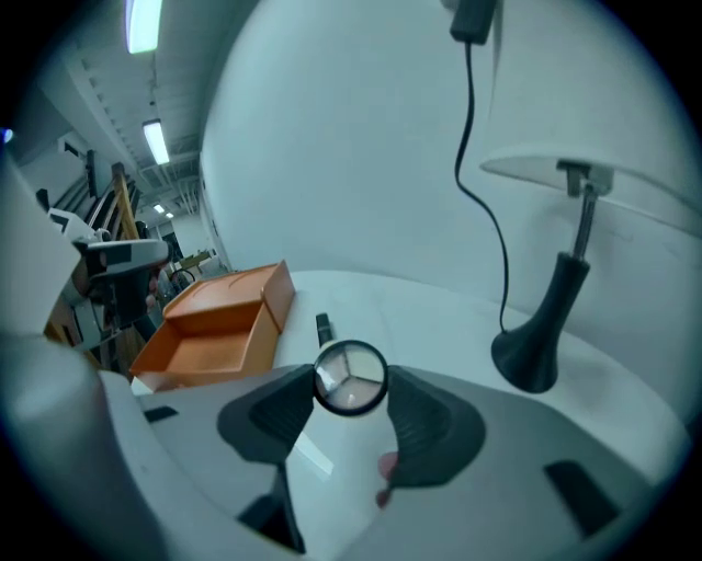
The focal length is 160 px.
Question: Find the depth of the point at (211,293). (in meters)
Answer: Looks like 0.27m.

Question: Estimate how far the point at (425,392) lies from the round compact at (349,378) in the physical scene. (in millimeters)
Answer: roughly 51mm

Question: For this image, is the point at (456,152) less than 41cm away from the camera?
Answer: Yes.

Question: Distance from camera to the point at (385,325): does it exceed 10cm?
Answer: Yes.

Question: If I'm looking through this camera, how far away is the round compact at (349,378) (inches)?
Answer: That's 4in.

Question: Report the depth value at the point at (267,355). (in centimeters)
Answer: Approximately 19cm.

